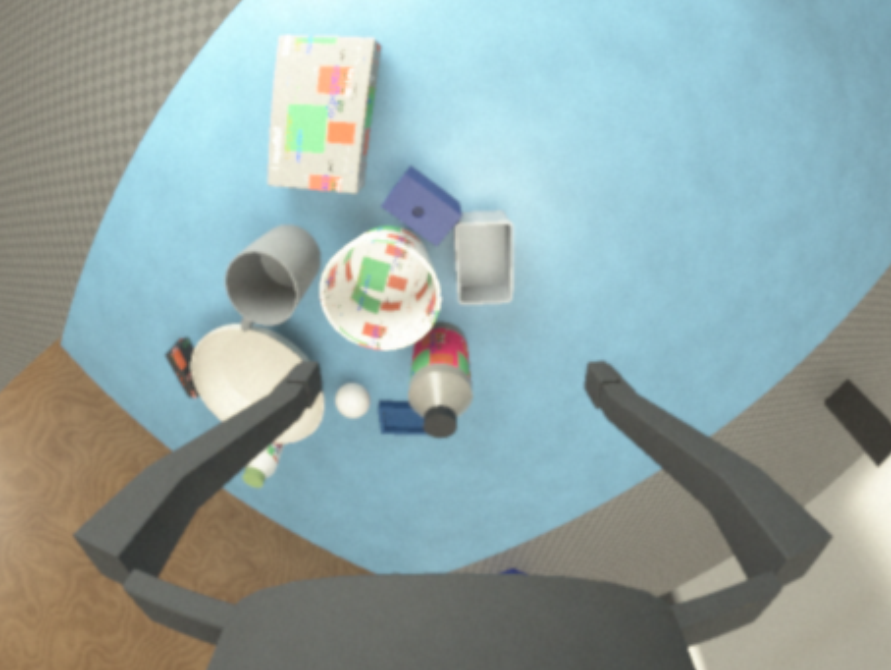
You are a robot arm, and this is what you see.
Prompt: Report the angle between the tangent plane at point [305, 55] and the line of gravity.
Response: 90 degrees.

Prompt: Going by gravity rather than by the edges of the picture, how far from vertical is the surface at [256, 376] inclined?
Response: 90 degrees.

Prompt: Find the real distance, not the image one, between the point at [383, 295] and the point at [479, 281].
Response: 10.4 centimetres.

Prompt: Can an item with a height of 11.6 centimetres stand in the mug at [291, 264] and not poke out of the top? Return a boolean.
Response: False

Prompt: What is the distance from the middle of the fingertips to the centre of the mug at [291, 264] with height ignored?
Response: 17.7 centimetres.

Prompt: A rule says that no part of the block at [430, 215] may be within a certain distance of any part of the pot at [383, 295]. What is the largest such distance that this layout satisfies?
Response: 1.0 centimetres.

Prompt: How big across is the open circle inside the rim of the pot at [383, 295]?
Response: 10.2 centimetres.

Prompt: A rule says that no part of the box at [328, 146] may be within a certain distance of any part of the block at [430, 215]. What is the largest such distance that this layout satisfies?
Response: 2.5 centimetres.

